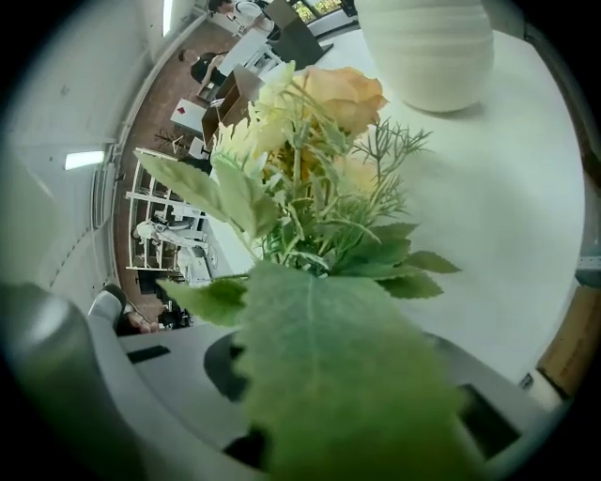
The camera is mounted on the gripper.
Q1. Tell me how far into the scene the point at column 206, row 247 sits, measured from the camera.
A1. The depth is 2.534 m.

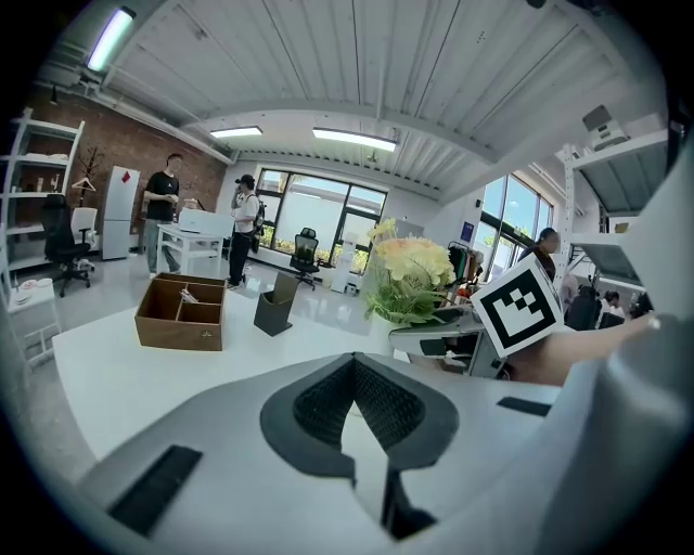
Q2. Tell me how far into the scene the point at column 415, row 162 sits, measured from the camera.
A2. The depth is 2.555 m.

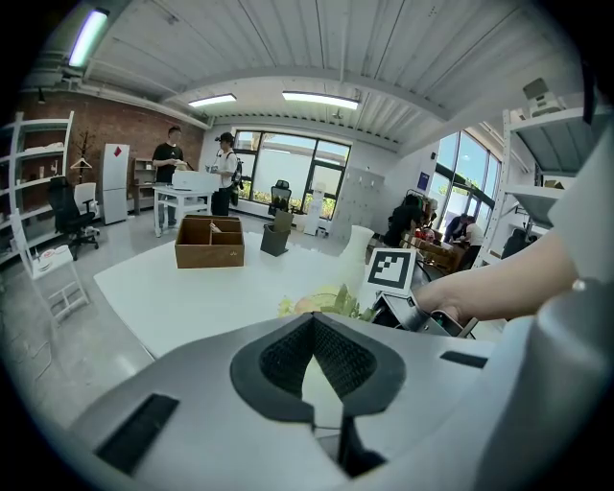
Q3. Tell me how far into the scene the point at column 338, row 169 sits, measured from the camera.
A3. The depth is 3.533 m.

